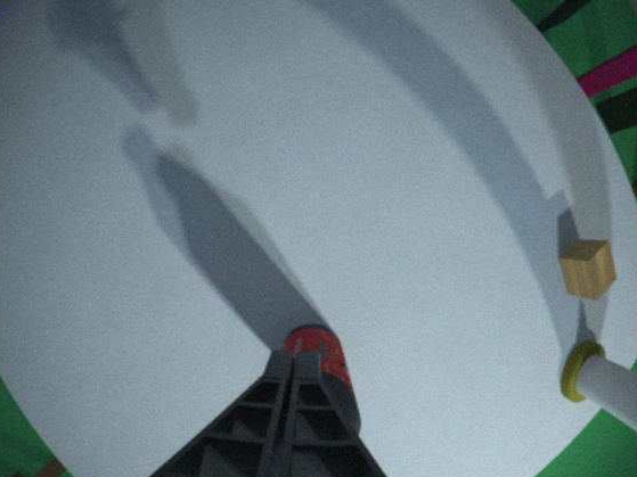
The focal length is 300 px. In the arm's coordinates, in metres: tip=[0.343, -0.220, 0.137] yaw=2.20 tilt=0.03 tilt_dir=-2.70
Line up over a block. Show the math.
Block: at (588, 269)
Where the gripper would land: (306, 296)
Offset right in the image ~ 0.302 m
Offset up in the image ~ 0.040 m
Image right, in the arm's axes = (cos(yaw), sin(yaw)) = (cos(2.20), sin(2.20)) = (-0.589, 0.808)
Image up, in the arm's axes = (-sin(yaw), cos(yaw)) = (-0.808, -0.589)
Move = offset right * image right + offset up * image up = 0.302 * (-0.589, 0.808) + 0.040 * (-0.808, -0.589) = (-0.210, 0.220) m
New position = tip + move = (0.343, -0.220) + (-0.210, 0.220) = (0.133, 0.000) m
Distance to move = sqrt((-0.210)**2 + 0.220**2) = 0.304 m
Lined up before the move (within 0.02 m)? 0.304 >= 0.02, so no
